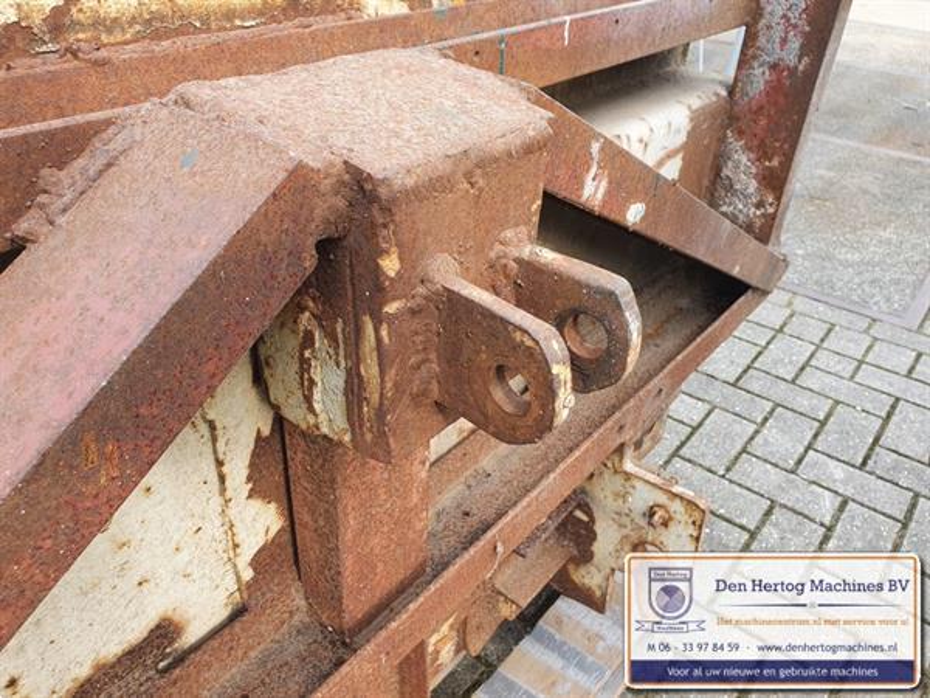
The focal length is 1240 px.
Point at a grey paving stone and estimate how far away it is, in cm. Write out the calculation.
Position in the image: (856, 484)
Edges: (802, 461), (907, 506)
Size in the image = sqrt((907 - 802)**2 + (506 - 461)**2) = 114 px
Actual size ~ 19.0 cm
Distance = focal length * actual size / size in the image = 1240 * 19.0 / 114 = 206.7 cm
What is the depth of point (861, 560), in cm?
188.9
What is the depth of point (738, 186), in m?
1.454
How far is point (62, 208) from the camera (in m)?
0.815
